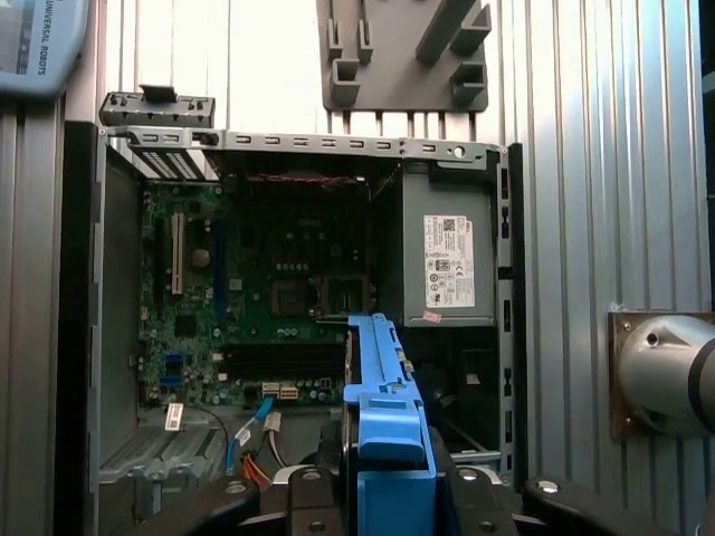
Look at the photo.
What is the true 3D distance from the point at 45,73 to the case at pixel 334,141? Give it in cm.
33.8 centimetres
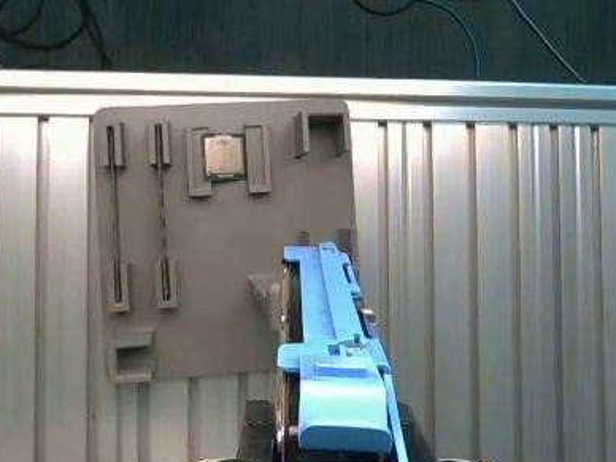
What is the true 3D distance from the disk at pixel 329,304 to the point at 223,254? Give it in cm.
35.1 centimetres
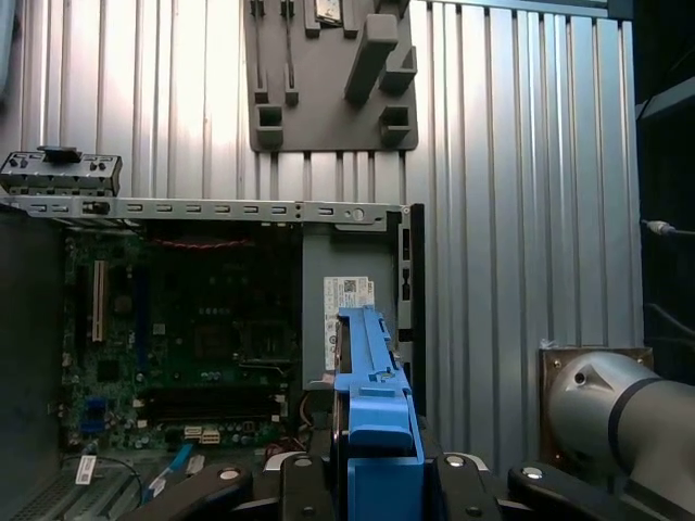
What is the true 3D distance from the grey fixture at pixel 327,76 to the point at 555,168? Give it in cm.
32.4 centimetres
